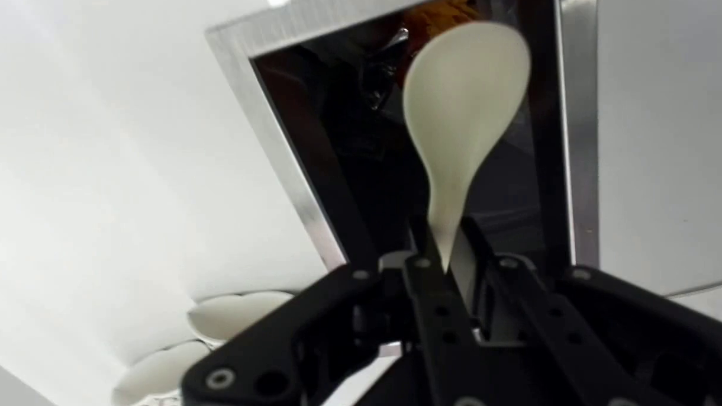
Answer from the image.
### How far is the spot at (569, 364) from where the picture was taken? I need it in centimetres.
8.0

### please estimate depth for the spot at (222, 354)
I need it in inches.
3.6

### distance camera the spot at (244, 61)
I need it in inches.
9.1

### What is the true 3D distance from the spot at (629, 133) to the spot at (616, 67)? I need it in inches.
1.7

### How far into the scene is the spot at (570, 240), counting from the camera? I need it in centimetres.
29.4

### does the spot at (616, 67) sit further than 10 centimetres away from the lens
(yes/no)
yes

